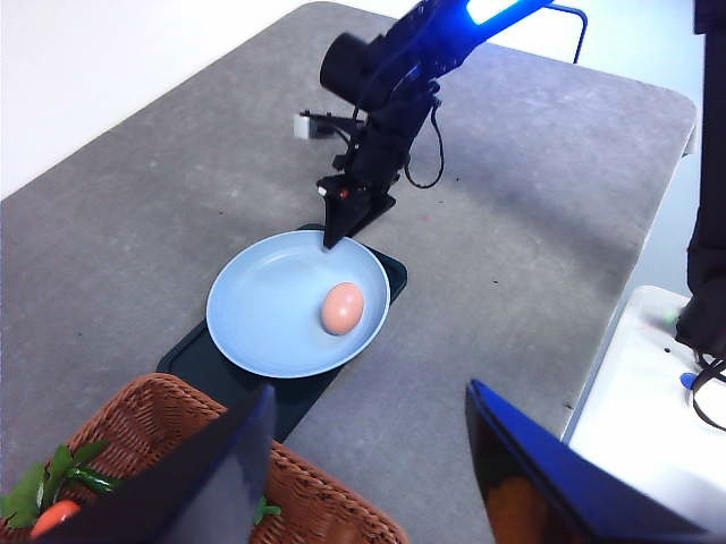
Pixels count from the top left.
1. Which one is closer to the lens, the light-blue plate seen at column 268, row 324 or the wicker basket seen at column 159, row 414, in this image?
The wicker basket.
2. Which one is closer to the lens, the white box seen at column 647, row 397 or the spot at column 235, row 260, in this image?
The white box seen at column 647, row 397.
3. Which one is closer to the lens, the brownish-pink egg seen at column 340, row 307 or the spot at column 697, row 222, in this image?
The spot at column 697, row 222.
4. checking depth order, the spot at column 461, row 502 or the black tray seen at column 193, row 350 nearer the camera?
The spot at column 461, row 502.
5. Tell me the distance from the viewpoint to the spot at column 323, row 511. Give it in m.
0.418 m.
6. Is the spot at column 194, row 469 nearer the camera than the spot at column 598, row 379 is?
Yes.
